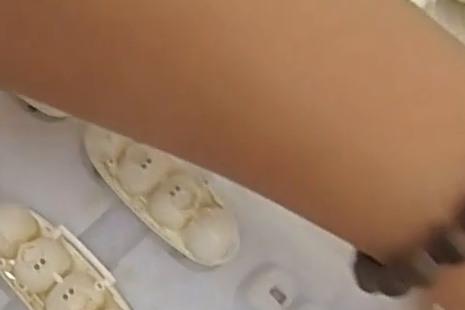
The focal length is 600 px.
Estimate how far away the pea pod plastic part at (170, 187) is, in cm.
19.8
